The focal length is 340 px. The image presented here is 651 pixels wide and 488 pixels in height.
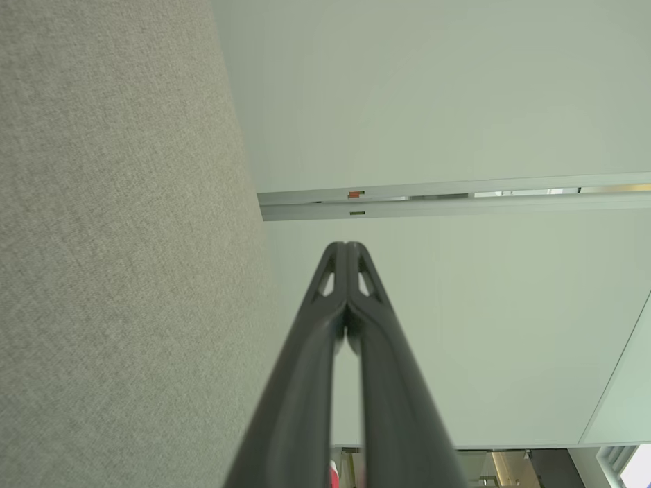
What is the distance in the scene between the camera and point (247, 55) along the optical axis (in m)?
0.634

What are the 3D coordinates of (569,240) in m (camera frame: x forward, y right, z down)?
(0.786, 0.589, -0.008)

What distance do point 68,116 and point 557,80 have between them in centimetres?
76.3

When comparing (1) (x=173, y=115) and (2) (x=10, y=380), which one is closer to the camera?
(2) (x=10, y=380)

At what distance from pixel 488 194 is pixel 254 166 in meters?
0.530

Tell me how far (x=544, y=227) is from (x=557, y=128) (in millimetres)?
233

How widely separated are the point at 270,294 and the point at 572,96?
67.5cm

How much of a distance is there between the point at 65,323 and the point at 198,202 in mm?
142

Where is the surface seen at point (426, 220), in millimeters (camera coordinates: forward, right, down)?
(782, 236, -56)

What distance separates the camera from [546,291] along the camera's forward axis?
2.824 feet

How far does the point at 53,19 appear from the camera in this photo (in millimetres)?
156

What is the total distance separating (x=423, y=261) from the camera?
2.753ft

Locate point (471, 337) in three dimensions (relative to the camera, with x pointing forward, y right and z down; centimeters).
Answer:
(95.2, 41.5, 26.5)

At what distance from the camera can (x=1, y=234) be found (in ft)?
0.443

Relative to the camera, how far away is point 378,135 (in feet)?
2.262

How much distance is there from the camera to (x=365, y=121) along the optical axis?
67.7 centimetres

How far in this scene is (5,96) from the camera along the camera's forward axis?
135mm

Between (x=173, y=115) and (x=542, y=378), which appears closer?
(x=173, y=115)

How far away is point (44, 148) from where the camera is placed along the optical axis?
0.153 meters

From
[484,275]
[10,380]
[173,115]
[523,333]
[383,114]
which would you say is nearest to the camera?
[10,380]

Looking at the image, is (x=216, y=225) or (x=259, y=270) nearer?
(x=216, y=225)

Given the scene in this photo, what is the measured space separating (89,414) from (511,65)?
0.765 meters

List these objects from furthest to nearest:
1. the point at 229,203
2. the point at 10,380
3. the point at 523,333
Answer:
the point at 523,333 → the point at 229,203 → the point at 10,380
